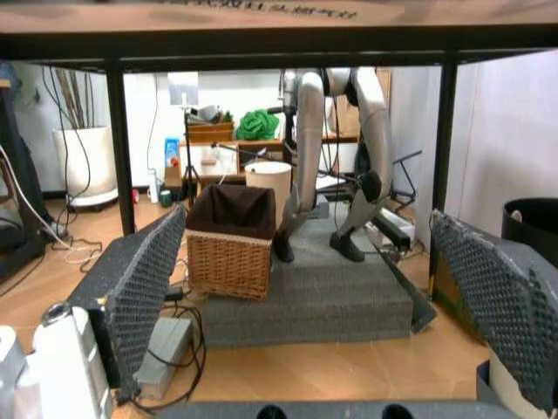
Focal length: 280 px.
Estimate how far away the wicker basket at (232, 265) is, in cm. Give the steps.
True size ≈ 29.8 cm
Opposite edges: (187, 260), (269, 270)
Apparent size = √((269 - 187)² + (270 - 260)²) = 83 px
Distance from the camera = focal length × true size / apparent size = 280 × 29.8 / 83 = 100.5 cm
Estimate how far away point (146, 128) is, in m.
2.547
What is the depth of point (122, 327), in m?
0.075
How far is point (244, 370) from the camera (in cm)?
94.5
